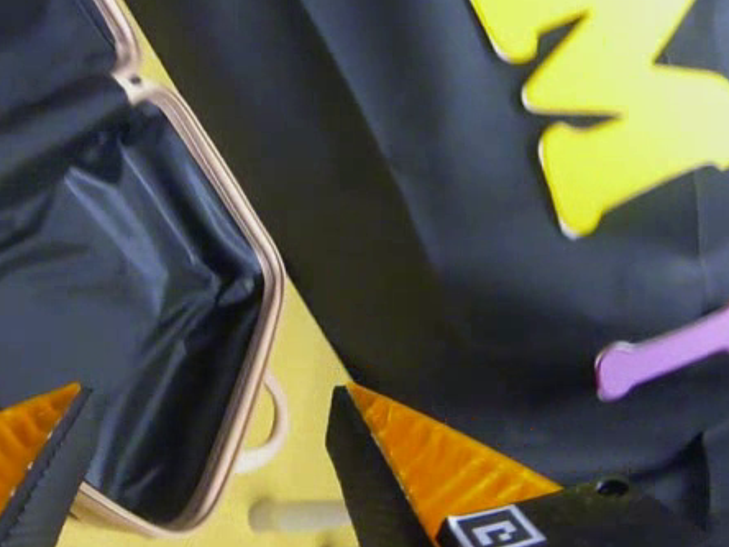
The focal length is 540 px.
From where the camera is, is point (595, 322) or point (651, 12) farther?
point (595, 322)

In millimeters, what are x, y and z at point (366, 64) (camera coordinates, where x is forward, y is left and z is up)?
(464, -10, 224)

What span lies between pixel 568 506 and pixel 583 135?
52.1cm

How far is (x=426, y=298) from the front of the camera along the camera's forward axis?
635mm

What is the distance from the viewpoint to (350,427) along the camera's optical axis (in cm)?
13.3

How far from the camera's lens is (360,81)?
0.473 meters

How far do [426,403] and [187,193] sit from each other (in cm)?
52.8

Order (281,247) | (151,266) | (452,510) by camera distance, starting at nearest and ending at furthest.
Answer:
(452,510), (151,266), (281,247)

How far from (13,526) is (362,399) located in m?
0.093

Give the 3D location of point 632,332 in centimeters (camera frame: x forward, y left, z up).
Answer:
(68.1, -39.1, -11.3)

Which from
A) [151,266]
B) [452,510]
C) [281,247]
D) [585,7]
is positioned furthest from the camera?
[281,247]

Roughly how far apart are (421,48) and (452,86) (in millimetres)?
53

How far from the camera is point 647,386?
734mm

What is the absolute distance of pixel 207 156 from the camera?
1.246 ft

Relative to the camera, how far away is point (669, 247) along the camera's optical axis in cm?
60.5

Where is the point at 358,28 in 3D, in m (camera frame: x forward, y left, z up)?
(0.441, -0.005, 0.258)

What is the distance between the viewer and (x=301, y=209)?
0.565m

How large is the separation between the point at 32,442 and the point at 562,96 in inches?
21.42

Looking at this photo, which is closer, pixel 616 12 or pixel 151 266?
pixel 151 266

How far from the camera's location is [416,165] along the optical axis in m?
0.528

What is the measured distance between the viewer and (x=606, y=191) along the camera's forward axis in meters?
0.557

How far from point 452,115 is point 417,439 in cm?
44.4

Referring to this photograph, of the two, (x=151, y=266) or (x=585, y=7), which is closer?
(x=151, y=266)
